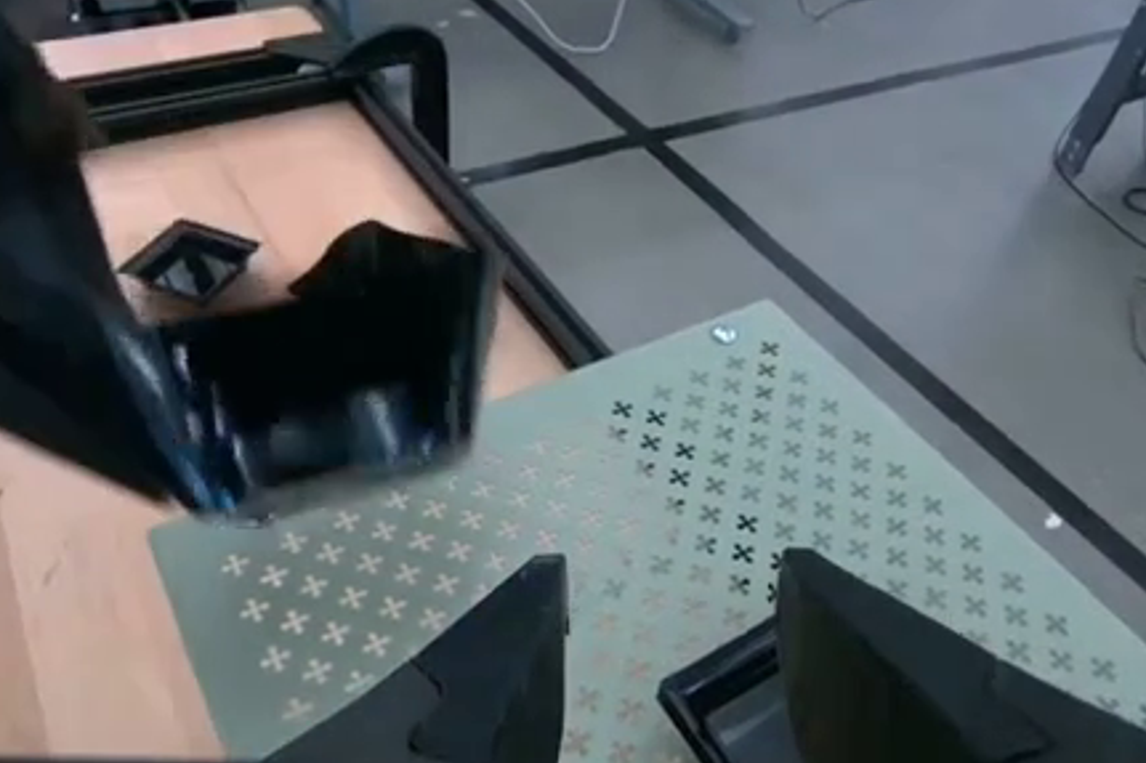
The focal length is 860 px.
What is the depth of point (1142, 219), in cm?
231.0
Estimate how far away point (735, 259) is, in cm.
202.9
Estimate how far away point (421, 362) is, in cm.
16.8
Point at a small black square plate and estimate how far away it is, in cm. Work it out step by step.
Position in the image: (195, 256)
Endpoints: (148, 245), (236, 276)
Size in pixels = √((236 − 148)² + (276 − 245)²) = 93 px
Actual size ≈ 5.8 cm
Distance = focal length × actual size / size in pixels = 860 × 5.8 / 93 = 53.6 cm
